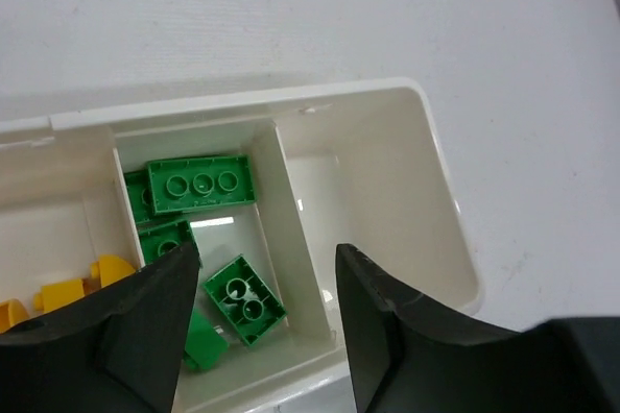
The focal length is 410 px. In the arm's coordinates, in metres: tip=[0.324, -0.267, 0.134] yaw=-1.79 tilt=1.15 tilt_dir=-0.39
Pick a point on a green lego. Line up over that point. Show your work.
Green lego: pixel (236, 288)
Where the gripper would land: (215, 272)
Offset right in the picture ≈ 0.015 m
Offset up in the picture ≈ -0.009 m
Picture right, in the arm's axes = (cos(yaw), sin(yaw)) = (cos(-1.79), sin(-1.79)) = (-0.217, -0.976)
Picture up, in the arm's axes = (-sin(yaw), cos(yaw)) = (0.976, -0.217)
Move = offset right * picture right + offset up * picture up = 0.015 * (-0.217, -0.976) + (-0.009) * (0.976, -0.217) = (-0.012, -0.013) m
Goal = tip + move = (0.324, -0.267) + (-0.012, -0.013) = (0.312, -0.280) m
Distance to move = sqrt((-0.012)^2 + (-0.013)^2) = 0.018 m
Already lined up (within 0.02 m)? 0.018 < 0.02, so yes
